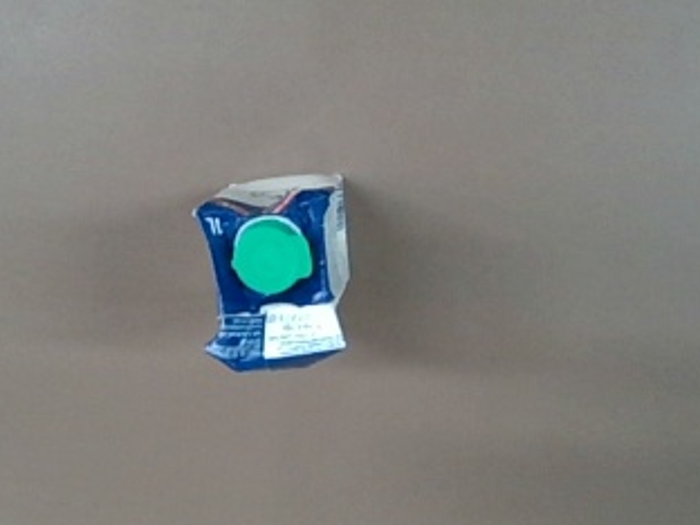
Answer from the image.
Q: I need the actual distance from the surface at x=142, y=465 to the surface at x=584, y=523, not the on-screen one. I need it in m. Tell me briefly.
A: My estimate is 0.303 m.
Q: In the actual world, the surface at x=306, y=194 is how far from the surface at x=418, y=380, in m? Tell me briefly.
A: roughly 0.226 m
Q: what depth is the surface at x=584, y=523 at
I need it in m. Tell me briefly.
A: About 0.599 m from the camera.
